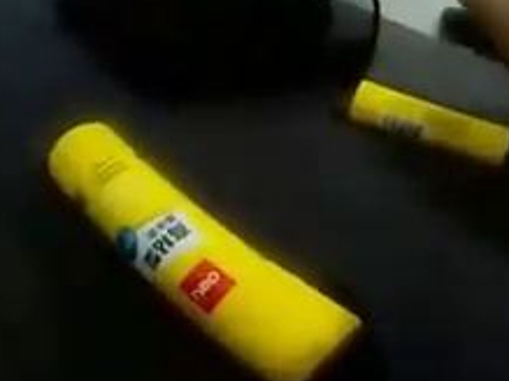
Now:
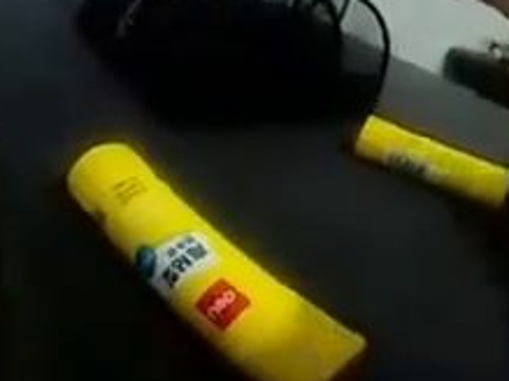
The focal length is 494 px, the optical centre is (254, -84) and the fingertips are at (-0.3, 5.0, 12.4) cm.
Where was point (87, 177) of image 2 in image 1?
[67, 159]
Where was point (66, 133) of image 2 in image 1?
[49, 116]
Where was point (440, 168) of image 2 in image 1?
[436, 129]
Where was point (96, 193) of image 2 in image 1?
[76, 175]
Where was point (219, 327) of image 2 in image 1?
[205, 310]
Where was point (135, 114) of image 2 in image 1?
[121, 94]
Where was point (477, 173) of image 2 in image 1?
[474, 130]
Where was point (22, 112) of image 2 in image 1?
[5, 98]
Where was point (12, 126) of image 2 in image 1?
out of view
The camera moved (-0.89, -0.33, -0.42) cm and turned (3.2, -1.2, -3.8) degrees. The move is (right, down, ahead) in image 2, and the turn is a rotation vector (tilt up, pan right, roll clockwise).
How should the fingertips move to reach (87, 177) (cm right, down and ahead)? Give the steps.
Match in image 1: (67, 159)
Lens distortion: too large to triangulate
Depth by eye ~ 14.5 cm
Right of the camera ~ -5.7 cm
Down from the camera ~ 8.9 cm
Offset = (right, down, depth) - fingertips = (-5.7, 8.9, 14.5) - (-0.3, 5.0, 12.4) = (-5.4, 3.9, 2.1) cm
Is that point where the fingertips would close? no
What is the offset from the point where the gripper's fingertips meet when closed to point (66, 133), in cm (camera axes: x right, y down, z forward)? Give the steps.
Match in image 1: (49, 116)
Lens distortion: too large to triangulate
Depth by eye ~ 19.5 cm
Right of the camera ~ -8.5 cm
Down from the camera ~ 9.7 cm
Offset = (right, down, depth) - fingertips = (-8.5, 9.7, 19.5) - (-0.3, 5.0, 12.4) = (-8.2, 4.7, 7.1) cm
Is that point where the fingertips would close? no
